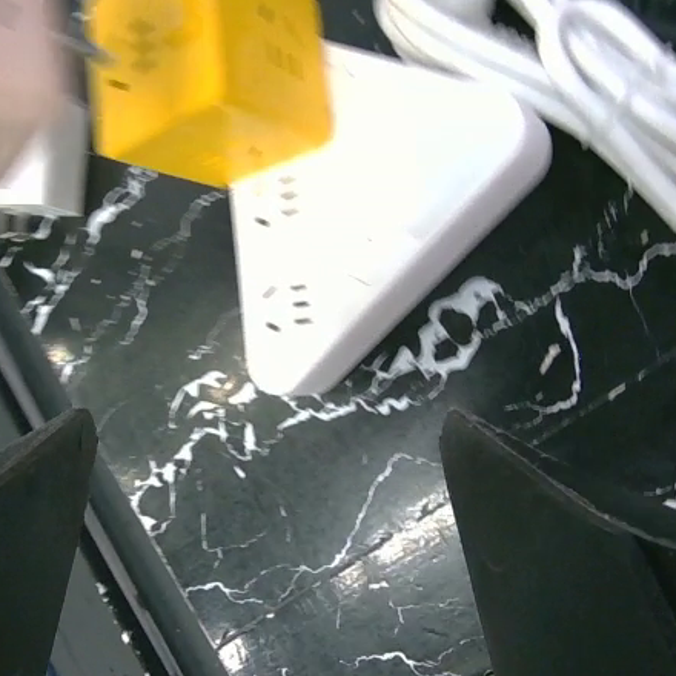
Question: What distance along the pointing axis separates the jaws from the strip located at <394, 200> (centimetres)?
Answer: 8.6 centimetres

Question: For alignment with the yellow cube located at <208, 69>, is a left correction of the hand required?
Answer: yes

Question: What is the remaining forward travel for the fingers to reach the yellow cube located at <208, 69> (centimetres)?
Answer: 9.2 centimetres

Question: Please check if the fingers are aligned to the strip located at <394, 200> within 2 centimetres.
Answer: no

